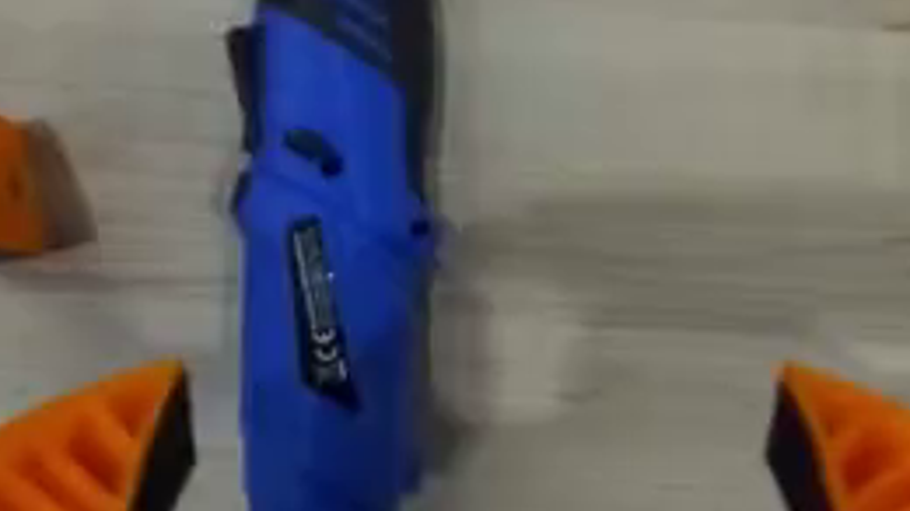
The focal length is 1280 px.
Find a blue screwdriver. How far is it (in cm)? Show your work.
Pixel: (337, 78)
Endpoints: (243, 243), (435, 243)
Span in the image = 435 - 243 = 192 px
Actual span ≈ 5.2 cm
Depth = focal length × actual span / span in the image = 1280 × 5.2 / 192 = 34.7 cm
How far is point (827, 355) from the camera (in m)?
0.377
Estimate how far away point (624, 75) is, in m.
0.376
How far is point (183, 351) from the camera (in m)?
0.377
